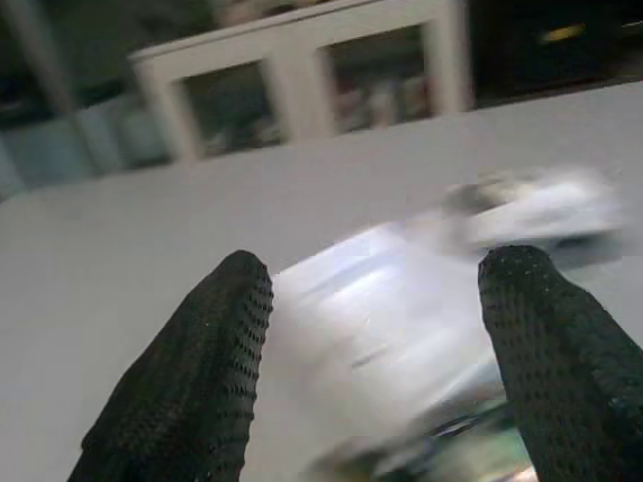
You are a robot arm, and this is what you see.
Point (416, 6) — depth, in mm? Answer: 907 mm
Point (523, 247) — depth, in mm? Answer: 92 mm
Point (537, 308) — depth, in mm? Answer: 73 mm
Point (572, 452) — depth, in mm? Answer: 65 mm
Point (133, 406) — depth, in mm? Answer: 62 mm
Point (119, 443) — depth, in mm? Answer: 58 mm
